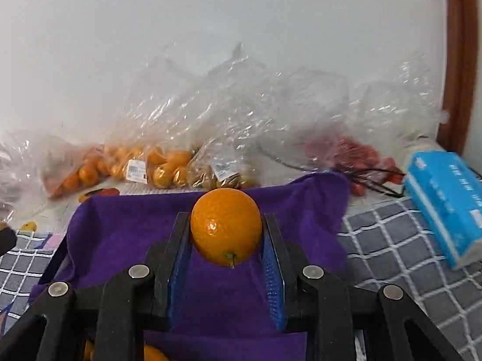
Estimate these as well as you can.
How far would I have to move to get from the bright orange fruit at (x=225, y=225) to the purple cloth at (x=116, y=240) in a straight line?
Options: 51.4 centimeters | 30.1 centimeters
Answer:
30.1 centimeters
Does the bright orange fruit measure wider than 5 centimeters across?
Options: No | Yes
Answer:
No
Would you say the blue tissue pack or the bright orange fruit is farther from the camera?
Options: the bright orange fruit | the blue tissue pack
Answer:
the blue tissue pack
